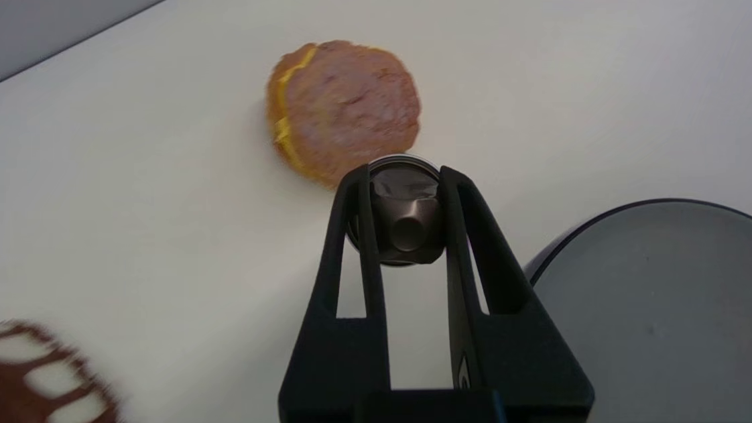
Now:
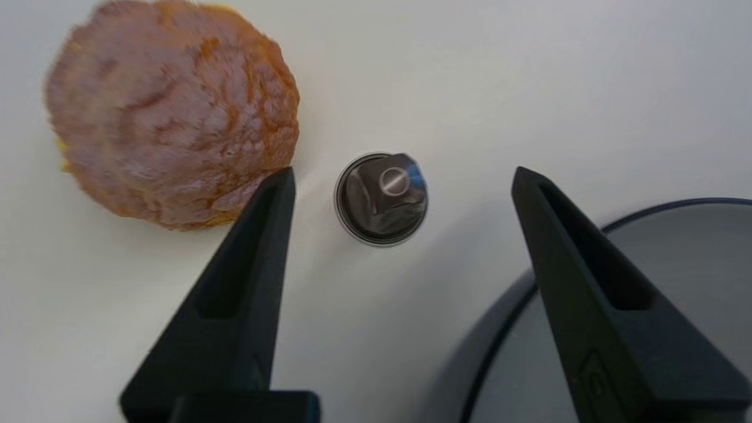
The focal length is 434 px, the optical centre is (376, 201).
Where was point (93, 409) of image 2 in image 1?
[268, 299]
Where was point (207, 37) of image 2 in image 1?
[382, 68]
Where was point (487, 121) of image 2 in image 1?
[532, 136]
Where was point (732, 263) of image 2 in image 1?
[697, 245]
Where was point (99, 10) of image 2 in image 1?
[319, 47]
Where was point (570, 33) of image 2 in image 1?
[592, 81]
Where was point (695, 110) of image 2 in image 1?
[678, 142]
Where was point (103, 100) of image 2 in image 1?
[327, 98]
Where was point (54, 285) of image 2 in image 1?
[246, 216]
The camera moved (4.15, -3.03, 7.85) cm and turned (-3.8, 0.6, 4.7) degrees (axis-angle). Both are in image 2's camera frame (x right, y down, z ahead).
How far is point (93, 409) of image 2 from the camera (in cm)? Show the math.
In image 1: (268, 299)
Lens distortion: small
Corrected for the turn = (268, 299) rotated by (3.8, -0.6, -4.7) degrees = (272, 278)
Disparity in x = 272 - 93 = 179 px
Pixels from centre = 272 - 376 = -104 px
Depth = (focal length * move right - pixels from centre * move ahead) / disparity = (434 * 4.15 - (-104) * 7.85) / 179 = (1801.1 - (-816.4)) / 179 = 2617.5 / 179 = 14.6 cm
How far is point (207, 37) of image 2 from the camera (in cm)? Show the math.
In image 1: (382, 68)
Lens distortion: small
Corrected for the turn = (382, 68) rotated by (3.8, -0.6, -4.7) degrees = (365, 36)
Disparity in x = 365 - 207 = 158 px
Pixels from centre = 365 - 376 = -11 px
Depth = (focal length * move right - pixels from centre * move ahead) / disparity = (434 * 4.15 - (-11) * 7.85) / 158 = (1801.1 - (-86.35)) / 158 = 1887.45 / 158 = 11.9 cm
